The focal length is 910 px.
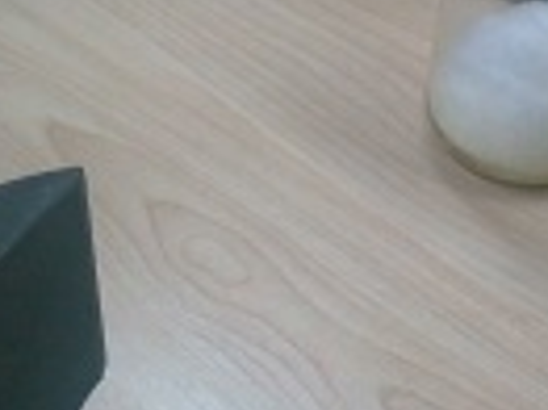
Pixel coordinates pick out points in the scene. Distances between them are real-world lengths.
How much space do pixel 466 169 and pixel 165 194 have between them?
0.320ft

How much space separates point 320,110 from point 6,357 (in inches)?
10.10

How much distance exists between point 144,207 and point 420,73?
0.119 meters

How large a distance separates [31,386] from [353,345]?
0.554ft

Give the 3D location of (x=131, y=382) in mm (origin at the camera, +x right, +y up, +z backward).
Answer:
(-34, -44, -242)

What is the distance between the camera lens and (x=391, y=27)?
1.218 feet

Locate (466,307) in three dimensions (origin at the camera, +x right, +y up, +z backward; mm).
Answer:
(55, -29, -254)

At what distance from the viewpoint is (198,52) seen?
14.20 inches

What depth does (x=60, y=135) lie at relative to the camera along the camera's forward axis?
323 mm

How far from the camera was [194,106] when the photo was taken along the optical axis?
0.333 metres

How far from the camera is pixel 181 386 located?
240mm

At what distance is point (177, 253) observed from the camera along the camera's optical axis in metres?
0.277

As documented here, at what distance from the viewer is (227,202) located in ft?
0.961

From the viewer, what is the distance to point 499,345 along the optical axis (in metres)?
0.243

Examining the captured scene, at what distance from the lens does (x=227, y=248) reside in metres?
0.277

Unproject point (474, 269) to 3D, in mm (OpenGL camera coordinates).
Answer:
(59, -19, -264)

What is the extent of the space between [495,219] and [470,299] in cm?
3.6
